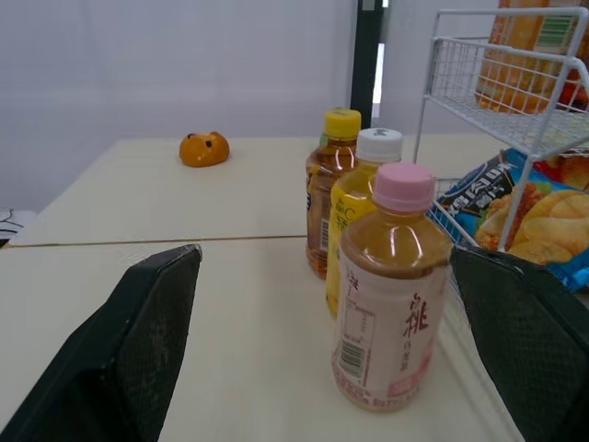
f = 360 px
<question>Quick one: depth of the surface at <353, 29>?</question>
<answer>Approximately 80.1 cm</answer>
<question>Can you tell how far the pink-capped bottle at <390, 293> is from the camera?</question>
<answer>Approximately 19.6 cm</answer>
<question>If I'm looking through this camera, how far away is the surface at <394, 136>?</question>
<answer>Approximately 23.7 cm</answer>
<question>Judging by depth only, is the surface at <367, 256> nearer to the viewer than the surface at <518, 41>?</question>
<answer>Yes</answer>
